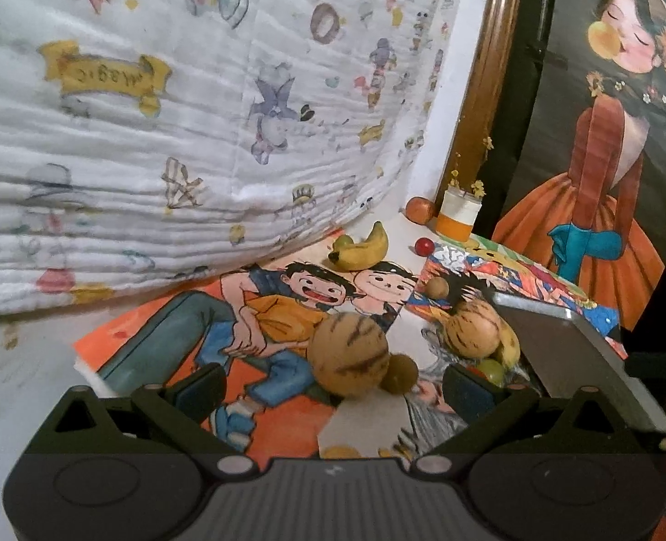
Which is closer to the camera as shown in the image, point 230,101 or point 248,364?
point 230,101

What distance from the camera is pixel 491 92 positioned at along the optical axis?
64.4 cm

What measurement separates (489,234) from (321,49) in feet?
2.838

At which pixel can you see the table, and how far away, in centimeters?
(404, 237), 60.3 centimeters

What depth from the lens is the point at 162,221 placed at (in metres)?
0.179

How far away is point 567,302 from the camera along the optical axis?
467 millimetres

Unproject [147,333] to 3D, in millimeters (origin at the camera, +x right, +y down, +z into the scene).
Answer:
(-122, 40, 197)

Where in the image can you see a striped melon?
(348, 355)

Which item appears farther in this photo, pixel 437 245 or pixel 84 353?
pixel 437 245

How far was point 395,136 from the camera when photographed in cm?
49.3

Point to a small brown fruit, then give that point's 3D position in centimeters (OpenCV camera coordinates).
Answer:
(400, 372), at (4.5, 6.8, 21.7)

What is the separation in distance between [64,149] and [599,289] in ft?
3.851

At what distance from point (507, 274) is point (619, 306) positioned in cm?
67.4

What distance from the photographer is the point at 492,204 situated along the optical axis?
0.912m

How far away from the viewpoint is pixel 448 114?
2.324 ft

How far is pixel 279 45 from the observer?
0.190 m

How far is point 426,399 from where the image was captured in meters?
0.222

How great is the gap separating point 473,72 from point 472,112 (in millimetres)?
101

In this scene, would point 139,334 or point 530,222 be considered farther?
point 530,222

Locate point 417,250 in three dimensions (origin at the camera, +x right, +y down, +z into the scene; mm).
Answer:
(136, -33, 534)
